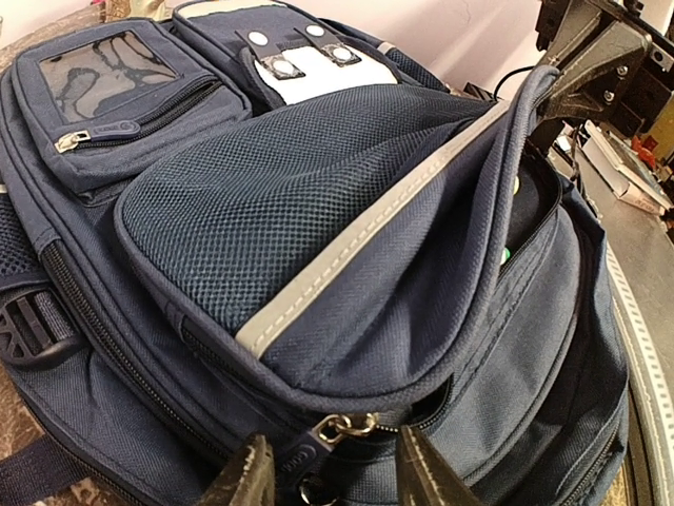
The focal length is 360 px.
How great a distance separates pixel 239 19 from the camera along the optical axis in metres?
0.25

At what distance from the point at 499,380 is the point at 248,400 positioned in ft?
0.34

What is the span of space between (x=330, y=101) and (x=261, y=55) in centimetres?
7.5

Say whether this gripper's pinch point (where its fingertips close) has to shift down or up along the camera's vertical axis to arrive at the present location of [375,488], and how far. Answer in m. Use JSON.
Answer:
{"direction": "down", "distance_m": 0.018}

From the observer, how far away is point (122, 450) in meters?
0.10

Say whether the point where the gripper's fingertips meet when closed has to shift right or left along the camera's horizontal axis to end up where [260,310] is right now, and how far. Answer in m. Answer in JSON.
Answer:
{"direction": "left", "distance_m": 0.021}

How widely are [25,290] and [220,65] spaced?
0.592 ft

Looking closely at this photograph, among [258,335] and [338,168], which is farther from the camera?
[338,168]

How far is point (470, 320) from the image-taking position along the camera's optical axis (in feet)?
0.27

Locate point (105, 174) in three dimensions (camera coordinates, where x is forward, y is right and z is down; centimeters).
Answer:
(13.7, -9.8, -3.5)

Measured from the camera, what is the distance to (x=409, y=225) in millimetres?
104

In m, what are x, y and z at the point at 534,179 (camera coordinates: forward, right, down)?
(0.212, 0.139, -0.050)

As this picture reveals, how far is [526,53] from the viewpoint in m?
0.54

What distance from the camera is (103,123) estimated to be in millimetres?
162

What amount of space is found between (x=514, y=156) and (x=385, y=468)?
0.10 m

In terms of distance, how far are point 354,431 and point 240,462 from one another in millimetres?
33

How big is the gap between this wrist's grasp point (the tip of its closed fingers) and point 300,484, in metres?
0.02

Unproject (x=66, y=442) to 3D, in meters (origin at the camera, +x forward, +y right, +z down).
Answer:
(0.092, -0.092, 0.066)

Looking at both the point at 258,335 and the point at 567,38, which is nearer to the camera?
the point at 258,335

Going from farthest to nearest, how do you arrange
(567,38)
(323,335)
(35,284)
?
1. (567,38)
2. (35,284)
3. (323,335)

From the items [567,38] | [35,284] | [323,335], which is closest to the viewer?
[323,335]

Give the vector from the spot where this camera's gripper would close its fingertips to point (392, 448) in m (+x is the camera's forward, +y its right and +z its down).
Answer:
(0.002, 0.016, 0.003)

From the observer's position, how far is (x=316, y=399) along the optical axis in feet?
0.28

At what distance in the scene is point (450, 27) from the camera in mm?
534

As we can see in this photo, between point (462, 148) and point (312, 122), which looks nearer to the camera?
point (462, 148)

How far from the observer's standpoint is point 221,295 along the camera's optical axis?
10.1 cm

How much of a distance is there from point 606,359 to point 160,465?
0.19 metres
